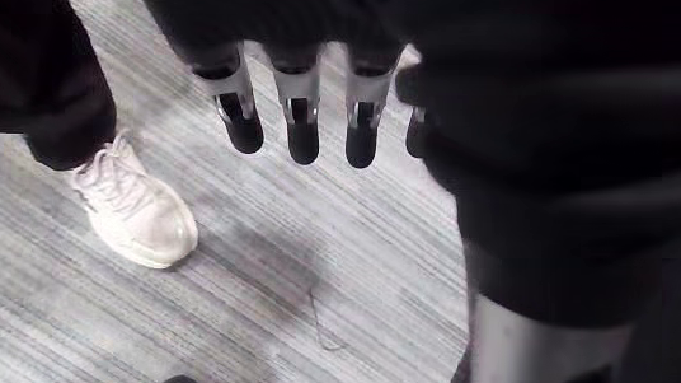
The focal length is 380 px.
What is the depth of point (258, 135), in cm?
17.0
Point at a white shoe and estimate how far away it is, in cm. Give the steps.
Pixel: (140, 218)
Edge pixels: (99, 235), (165, 184)
Size in pixels = √((165 − 99)² + (235 − 184)²) = 83 px
Real size ≈ 10.7 cm
Distance from the camera = focal length × real size ÷ size in pixels = 380 × 10.7 ÷ 83 = 49.0 cm
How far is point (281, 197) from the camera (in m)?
0.601
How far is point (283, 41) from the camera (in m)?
0.081
